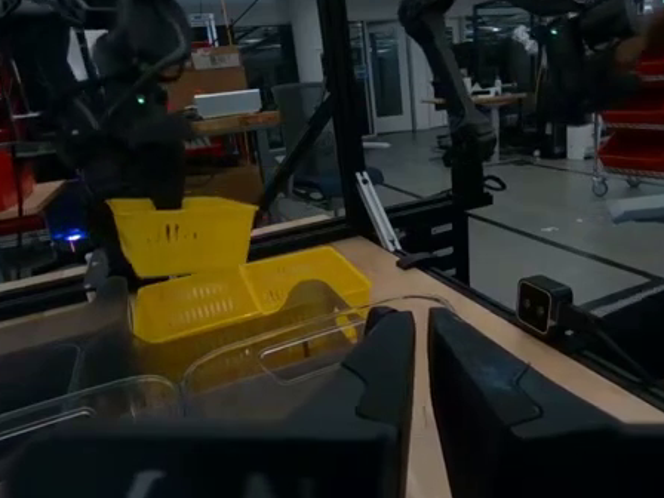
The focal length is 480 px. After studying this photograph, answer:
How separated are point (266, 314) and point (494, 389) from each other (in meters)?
0.423

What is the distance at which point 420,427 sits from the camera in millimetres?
378

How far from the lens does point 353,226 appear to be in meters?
0.837

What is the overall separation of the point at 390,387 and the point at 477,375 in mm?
15

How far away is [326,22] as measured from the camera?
0.736 meters

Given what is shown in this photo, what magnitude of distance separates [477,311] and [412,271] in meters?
0.145

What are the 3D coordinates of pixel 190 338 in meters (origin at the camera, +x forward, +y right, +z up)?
(0.463, -0.130, -0.084)

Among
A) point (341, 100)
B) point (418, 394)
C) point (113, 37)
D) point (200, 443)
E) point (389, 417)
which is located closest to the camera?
point (200, 443)

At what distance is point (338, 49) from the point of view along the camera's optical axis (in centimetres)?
74.5

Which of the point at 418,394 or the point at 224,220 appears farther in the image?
the point at 224,220

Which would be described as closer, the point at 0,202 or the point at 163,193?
the point at 163,193

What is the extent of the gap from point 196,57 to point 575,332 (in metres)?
2.743

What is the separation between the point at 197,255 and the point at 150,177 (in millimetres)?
99

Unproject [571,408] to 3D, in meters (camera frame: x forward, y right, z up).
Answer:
(0.060, 0.032, -0.021)

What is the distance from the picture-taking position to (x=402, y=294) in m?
0.599

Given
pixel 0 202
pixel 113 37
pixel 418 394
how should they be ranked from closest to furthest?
pixel 418 394 < pixel 113 37 < pixel 0 202

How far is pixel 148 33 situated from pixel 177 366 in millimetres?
315

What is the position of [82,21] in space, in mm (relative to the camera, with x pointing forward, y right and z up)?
(512, -250, 230)

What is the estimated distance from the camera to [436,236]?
0.837 metres

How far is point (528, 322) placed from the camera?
479 mm

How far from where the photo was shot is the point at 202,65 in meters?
2.738

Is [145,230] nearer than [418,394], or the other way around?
[418,394]

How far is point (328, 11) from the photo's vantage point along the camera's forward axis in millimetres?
727
